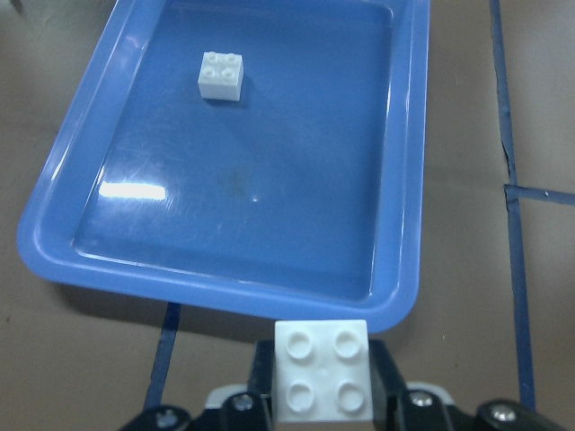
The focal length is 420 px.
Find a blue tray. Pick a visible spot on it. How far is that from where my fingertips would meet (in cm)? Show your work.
Where the fingertips would meet: at (320, 365), depth ≈ 16.0 cm
Blue tray: at (272, 204), depth ≈ 31.8 cm
Forward = object depth - fingertip depth = 31.8 - 16.0 = 15.8 cm
Right of the fingertips ≈ -2.5 cm
Down from the fingertips ≈ -6.6 cm
Straight-line distance = √(forward² + right² + down²) = √(15.8² + (-2.5)² + (-6.6)²) = 17.3 cm
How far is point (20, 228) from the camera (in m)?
0.273
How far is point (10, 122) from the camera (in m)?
0.343
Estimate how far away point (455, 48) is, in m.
0.385
